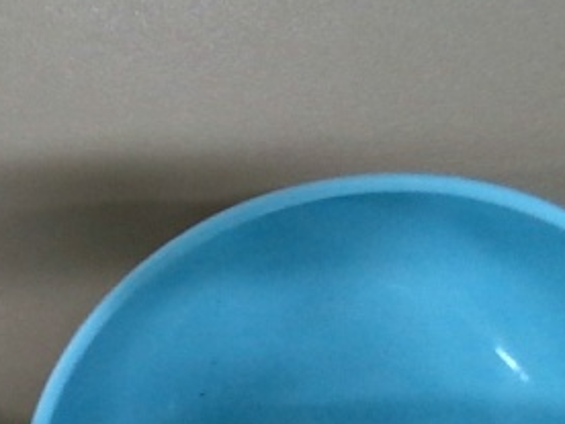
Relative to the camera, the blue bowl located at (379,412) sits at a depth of 0.20 m.
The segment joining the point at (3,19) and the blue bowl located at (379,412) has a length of 0.13 m.
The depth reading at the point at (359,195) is 0.17 m.
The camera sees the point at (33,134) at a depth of 0.18 m.
